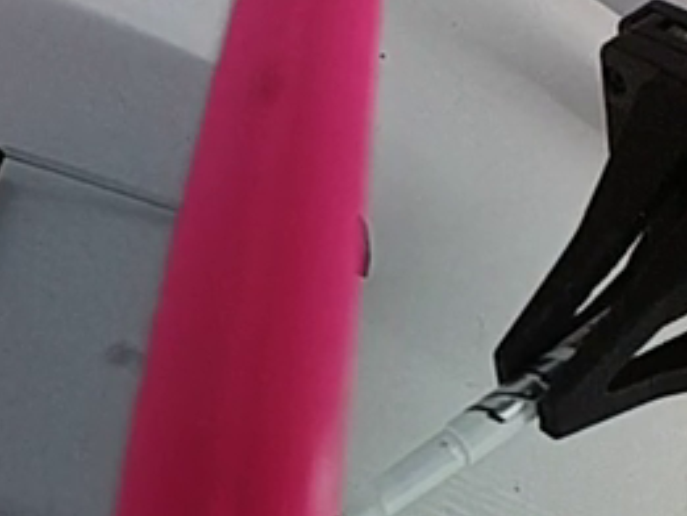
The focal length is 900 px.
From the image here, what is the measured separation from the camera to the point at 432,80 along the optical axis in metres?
0.52

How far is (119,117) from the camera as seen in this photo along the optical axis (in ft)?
1.31

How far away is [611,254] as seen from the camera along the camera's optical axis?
0.20 metres

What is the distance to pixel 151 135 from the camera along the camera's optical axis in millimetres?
401

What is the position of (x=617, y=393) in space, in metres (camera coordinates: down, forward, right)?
(0.028, 0.189, 0.060)

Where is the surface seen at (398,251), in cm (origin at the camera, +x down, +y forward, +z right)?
(-0.3, 42.7, 2.6)

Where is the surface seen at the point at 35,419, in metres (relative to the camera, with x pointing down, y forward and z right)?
(0.057, 0.303, -0.110)

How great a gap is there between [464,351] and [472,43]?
235mm

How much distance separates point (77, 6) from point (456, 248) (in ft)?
0.74

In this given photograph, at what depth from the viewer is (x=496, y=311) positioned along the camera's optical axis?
43.2 centimetres

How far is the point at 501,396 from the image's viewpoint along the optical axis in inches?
7.20

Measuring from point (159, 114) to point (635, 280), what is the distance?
0.921 ft

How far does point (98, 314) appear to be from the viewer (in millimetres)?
337

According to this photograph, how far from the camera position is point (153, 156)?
0.39m

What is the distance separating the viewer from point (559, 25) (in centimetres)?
62.3
